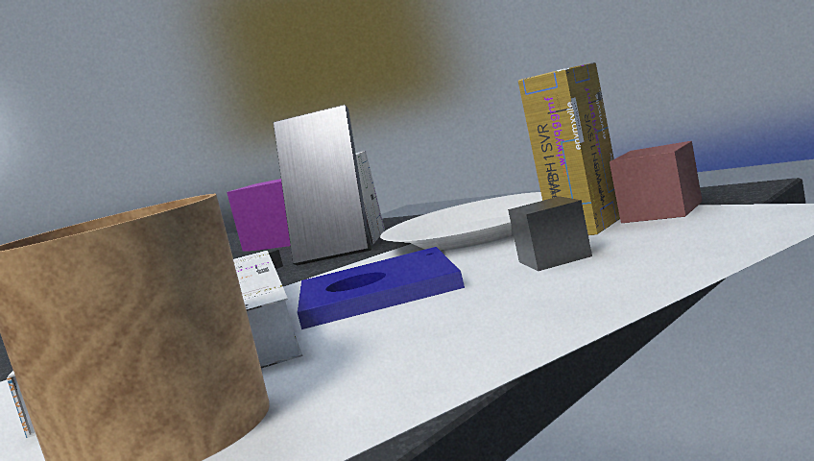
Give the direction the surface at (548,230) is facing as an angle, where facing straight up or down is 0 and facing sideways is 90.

approximately 90°

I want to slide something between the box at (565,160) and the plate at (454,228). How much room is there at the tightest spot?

approximately 1.2 cm

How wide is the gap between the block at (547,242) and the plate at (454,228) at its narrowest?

approximately 6.5 cm

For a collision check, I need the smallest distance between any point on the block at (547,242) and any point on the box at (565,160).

approximately 3.5 cm

